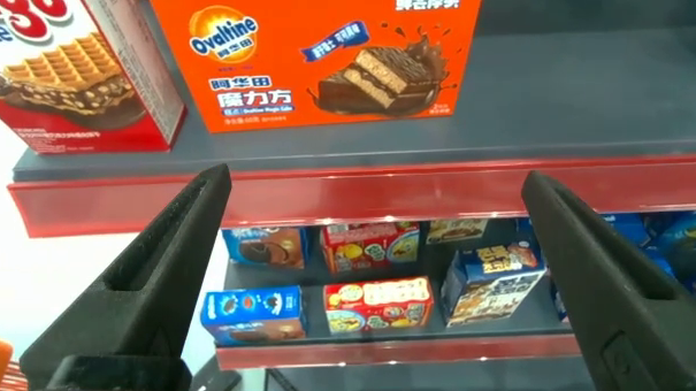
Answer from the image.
Input: How far is the orange box @ [312, 54] away from the spot at [62, 75]?
a: 5.4 inches
b: 8.7 inches
Output: a
Input: Please give distance of the red shelf lip @ [358, 197] from the spot at [389, 286].
a: 17.5 inches
b: 12.0 inches
Output: b
Input: How far is the spot at [134, 316] away from the spot at [231, 94]?
a: 14.5 inches
b: 7.5 inches
c: 3.9 inches
Output: b
Input: How far away does the spot at [307, 326] sit from the point where this was shot?
a: 41.9 inches
b: 22.4 inches
c: 78.4 inches
d: 146.8 inches
Output: b
Input: What's the distance from my viewpoint to the spot at [134, 316]?
a: 5.9 inches
b: 1.4 inches
c: 2.9 inches
Output: c
Input: How far back from the lens is the red shelf lip @ [358, 197]?
a: 6.2 inches
b: 9.8 inches
Output: b
Input: From this vantage point, how far off is the orange box @ [312, 54]?
a: 8.7 inches
b: 4.0 inches
c: 13.0 inches
d: 5.9 inches
Output: a
Input: Need depth of the spot at [231, 94] from the camera.
a: 5.6 inches
b: 3.4 inches
c: 9.5 inches
Output: c
